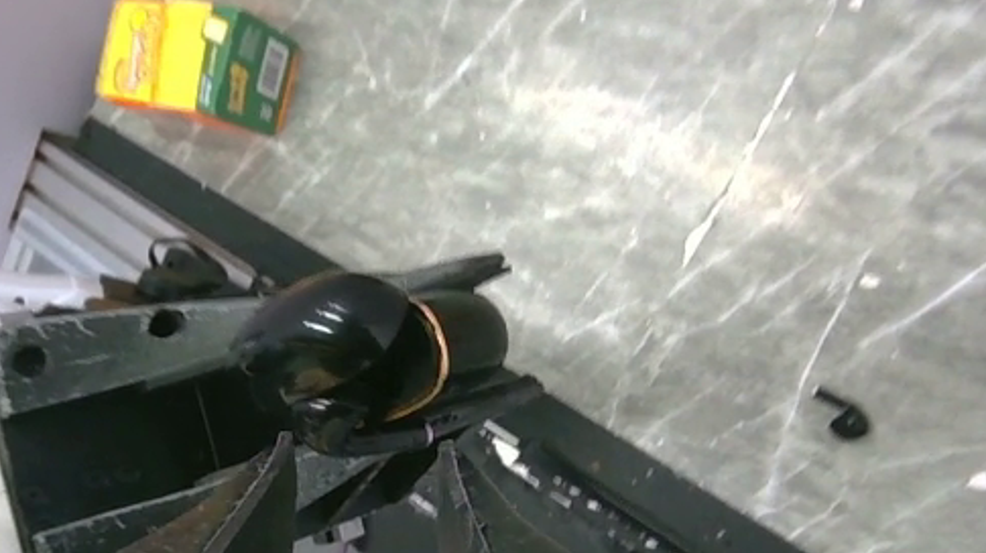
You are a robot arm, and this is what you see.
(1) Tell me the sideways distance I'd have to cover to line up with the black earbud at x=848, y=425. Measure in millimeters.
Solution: Right 233 mm.
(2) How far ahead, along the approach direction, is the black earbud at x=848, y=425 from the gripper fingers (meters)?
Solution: 0.152 m.
